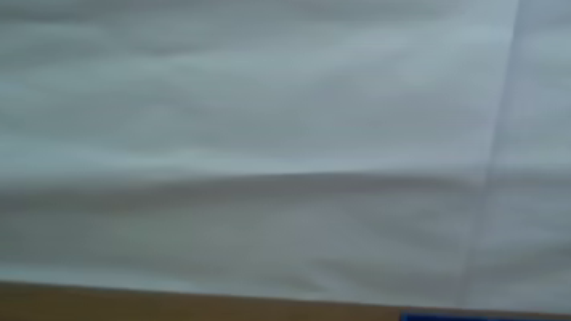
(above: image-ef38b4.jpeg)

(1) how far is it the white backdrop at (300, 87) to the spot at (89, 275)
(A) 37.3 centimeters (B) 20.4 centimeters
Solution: A
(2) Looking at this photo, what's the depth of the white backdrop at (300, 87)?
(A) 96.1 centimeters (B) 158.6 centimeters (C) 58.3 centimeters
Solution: C
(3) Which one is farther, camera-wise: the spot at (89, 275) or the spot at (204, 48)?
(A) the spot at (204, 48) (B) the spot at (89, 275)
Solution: B
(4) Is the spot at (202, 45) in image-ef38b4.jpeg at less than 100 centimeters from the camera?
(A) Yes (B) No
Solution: A
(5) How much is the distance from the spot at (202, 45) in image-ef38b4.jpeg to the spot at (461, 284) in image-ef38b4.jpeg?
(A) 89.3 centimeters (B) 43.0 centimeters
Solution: B
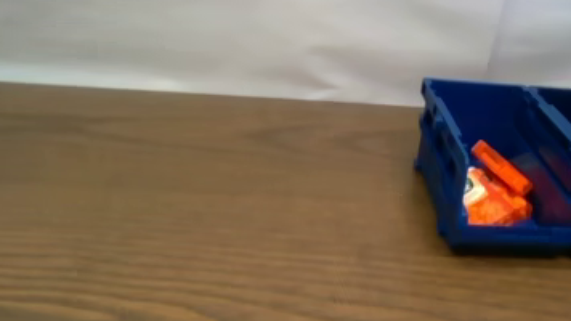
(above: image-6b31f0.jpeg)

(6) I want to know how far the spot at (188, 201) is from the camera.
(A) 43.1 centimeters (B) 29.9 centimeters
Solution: A
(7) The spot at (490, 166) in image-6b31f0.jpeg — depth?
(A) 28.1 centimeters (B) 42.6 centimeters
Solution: B
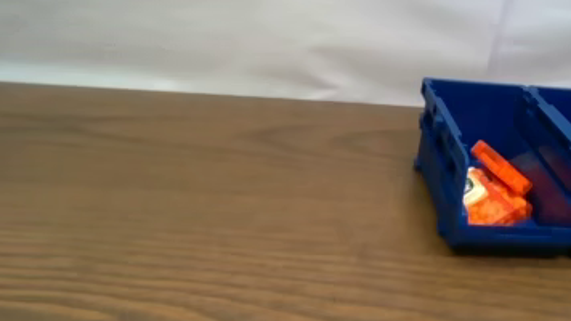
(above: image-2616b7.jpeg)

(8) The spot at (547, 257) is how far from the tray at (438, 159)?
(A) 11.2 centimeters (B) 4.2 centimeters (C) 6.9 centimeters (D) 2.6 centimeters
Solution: A
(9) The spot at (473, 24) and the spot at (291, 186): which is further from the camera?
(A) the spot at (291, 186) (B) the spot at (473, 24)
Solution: B
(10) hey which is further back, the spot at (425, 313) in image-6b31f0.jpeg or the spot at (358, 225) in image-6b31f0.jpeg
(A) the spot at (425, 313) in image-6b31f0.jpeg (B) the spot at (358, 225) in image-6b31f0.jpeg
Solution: B
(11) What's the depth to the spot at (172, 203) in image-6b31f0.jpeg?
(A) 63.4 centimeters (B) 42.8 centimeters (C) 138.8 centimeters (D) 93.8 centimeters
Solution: B
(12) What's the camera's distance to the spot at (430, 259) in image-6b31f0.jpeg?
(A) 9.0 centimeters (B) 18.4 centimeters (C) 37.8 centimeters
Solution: C
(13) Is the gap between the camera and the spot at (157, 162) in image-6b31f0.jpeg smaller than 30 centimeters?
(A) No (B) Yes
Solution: A
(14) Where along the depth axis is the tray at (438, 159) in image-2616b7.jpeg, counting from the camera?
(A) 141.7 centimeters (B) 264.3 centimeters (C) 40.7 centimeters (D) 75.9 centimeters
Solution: C
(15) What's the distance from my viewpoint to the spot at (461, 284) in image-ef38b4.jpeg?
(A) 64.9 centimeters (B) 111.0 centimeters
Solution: A
